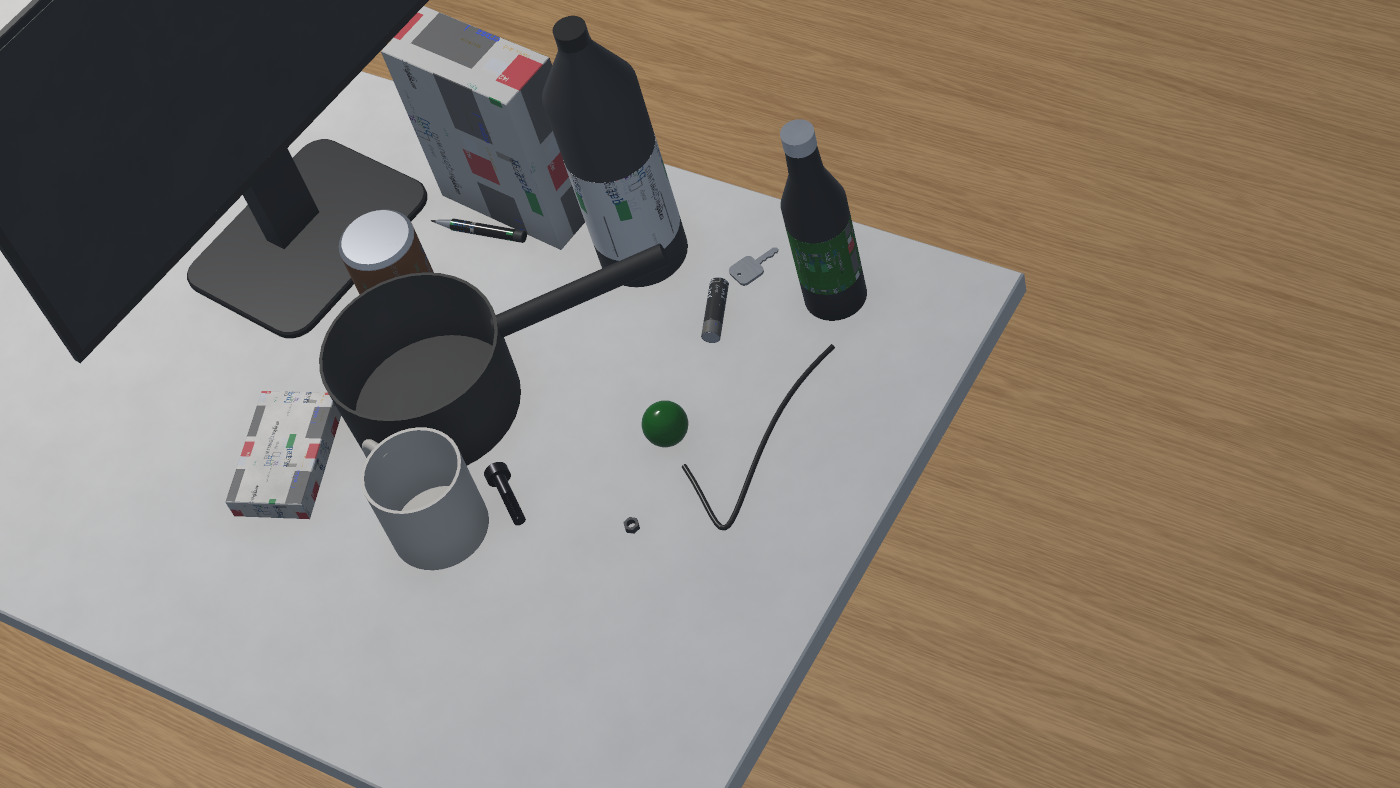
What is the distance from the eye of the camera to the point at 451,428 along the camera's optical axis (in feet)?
7.03

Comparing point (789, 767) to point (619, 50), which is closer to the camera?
point (789, 767)

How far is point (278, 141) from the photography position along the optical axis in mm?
2295

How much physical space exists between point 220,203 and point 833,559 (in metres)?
0.69

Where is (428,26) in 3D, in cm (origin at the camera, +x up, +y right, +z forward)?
(34.8, -25.7, 223.5)

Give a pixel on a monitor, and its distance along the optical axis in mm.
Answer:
(179, 148), 2188 mm

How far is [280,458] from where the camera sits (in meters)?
2.21

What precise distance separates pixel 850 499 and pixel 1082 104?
121.8 cm

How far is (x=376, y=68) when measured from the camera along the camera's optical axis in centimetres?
344.3

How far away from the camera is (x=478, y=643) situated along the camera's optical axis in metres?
2.07

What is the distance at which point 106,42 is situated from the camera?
2.06 meters

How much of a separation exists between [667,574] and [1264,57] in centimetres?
144.1

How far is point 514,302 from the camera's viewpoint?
7.532 feet

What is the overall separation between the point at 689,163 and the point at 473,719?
1.34 m

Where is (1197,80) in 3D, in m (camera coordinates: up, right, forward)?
(0.416, 0.660, 3.128)

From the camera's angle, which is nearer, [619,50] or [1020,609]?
[1020,609]

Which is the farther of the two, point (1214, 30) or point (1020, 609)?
point (1214, 30)

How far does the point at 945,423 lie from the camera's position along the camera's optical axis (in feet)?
7.01
